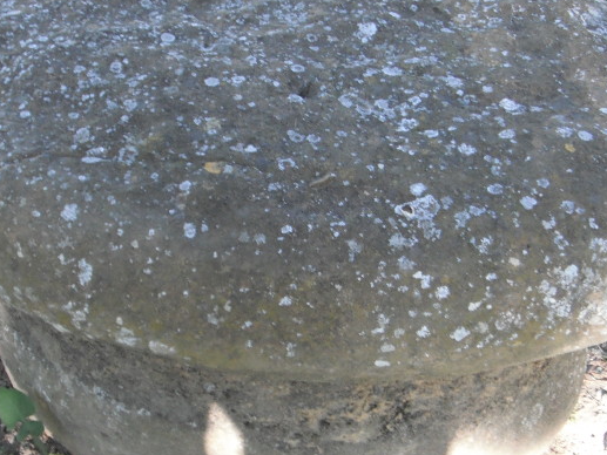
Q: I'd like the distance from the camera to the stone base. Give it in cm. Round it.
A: 110cm
